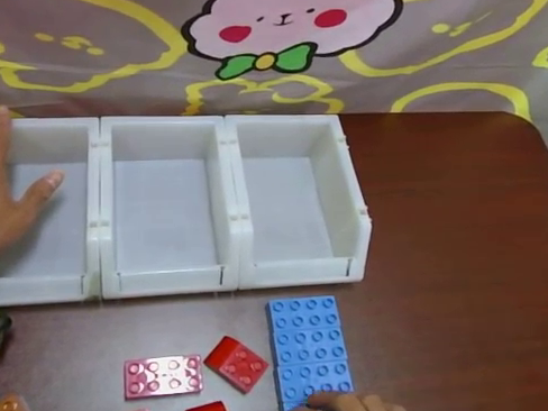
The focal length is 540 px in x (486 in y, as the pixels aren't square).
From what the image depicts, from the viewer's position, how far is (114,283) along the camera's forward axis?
1.517 feet

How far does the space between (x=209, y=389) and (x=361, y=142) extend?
1.179ft

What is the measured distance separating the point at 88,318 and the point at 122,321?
3.0cm

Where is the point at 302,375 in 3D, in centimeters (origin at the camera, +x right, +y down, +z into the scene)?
(2.4, 16.1, 48.3)

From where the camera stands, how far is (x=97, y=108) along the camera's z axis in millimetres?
576

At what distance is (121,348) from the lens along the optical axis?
0.475 m

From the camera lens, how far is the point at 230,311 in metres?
0.514

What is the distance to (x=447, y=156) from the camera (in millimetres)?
679

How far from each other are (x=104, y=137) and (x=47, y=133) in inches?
2.74

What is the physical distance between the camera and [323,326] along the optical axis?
50.8 cm

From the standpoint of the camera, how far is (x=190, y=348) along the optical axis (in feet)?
1.587

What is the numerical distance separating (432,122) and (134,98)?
0.381 metres

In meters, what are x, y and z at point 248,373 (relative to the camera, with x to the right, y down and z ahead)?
(-0.023, 0.160, 0.481)

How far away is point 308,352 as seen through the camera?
19.43 inches

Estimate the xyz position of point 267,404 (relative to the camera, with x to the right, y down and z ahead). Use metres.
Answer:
(-0.006, 0.188, 0.482)

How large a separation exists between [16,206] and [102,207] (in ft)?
0.227

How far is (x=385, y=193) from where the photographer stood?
2.068ft

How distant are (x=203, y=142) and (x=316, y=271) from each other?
19.7 cm
